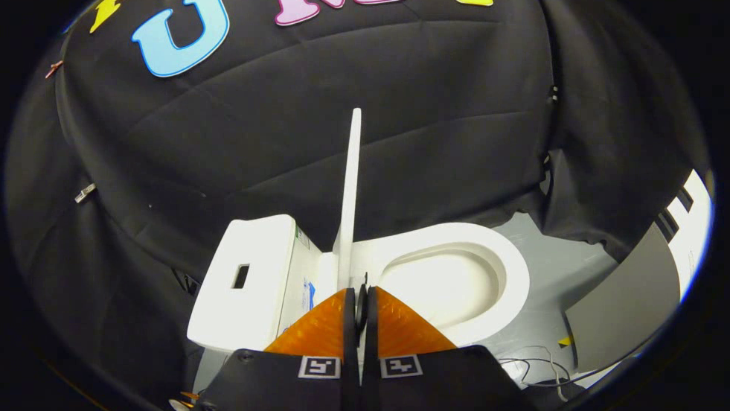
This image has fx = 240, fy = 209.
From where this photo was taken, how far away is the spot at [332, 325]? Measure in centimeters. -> 10.0 cm, roughly.
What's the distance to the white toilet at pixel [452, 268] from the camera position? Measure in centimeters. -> I'd say 62.0 cm.
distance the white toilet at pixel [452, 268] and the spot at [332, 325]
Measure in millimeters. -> Roughly 594 mm.
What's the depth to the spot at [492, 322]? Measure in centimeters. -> That's 39.5 cm.
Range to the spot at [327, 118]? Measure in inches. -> I'd say 24.7 in.
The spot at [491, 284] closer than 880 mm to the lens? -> Yes
